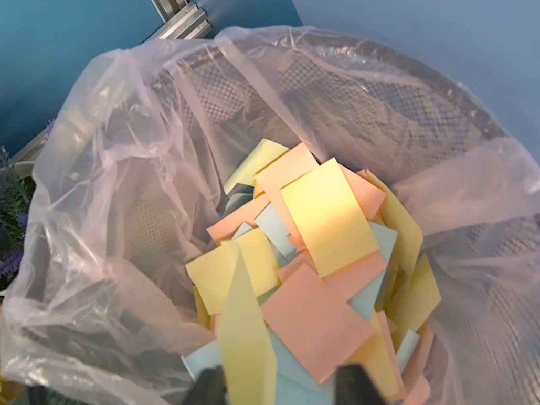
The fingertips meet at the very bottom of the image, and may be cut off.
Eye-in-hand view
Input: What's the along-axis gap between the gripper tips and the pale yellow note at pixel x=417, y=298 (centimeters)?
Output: 11.8 cm
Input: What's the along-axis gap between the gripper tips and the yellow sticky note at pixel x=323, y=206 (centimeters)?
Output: 15.7 cm
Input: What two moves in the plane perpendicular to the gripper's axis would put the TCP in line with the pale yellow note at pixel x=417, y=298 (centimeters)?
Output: 9.5 cm to the right, then 7.0 cm down
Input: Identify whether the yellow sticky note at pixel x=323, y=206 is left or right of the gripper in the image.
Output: Right
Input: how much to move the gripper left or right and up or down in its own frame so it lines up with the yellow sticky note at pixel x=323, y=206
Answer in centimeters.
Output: 3.5 cm to the right, then 2.7 cm down
